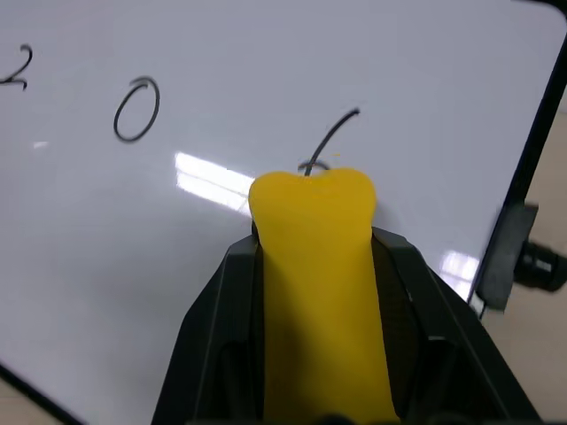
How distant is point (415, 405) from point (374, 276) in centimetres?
3.2

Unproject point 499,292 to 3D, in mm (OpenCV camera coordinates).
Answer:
(77, 28, 121)

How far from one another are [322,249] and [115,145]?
13.2cm

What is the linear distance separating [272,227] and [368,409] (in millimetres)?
50

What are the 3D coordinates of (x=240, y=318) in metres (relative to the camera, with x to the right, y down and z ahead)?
(-0.007, 0.020, 0.065)

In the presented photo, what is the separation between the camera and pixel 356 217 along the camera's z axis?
3.79 inches

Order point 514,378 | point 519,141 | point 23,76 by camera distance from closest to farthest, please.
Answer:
point 514,378 < point 519,141 < point 23,76

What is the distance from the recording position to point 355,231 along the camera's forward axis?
0.10 meters

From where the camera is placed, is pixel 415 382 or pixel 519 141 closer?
pixel 415 382

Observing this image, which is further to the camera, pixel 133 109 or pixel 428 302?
pixel 133 109

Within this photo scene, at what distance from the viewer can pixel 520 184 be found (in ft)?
0.42

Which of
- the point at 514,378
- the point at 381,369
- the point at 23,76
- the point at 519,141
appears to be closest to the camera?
the point at 514,378

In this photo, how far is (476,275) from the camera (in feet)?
0.41

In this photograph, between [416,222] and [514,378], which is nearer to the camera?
[514,378]

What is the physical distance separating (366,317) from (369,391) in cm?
1.7

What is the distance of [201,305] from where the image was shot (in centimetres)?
6.9

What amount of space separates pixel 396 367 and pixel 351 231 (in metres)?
0.04

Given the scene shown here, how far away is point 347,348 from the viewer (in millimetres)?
84

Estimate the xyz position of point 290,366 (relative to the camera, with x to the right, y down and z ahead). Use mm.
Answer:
(3, 37, 84)

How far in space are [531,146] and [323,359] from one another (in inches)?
4.57

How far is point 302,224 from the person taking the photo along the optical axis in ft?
0.31

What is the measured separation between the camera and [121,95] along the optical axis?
0.594 feet

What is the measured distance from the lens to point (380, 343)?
0.277 ft
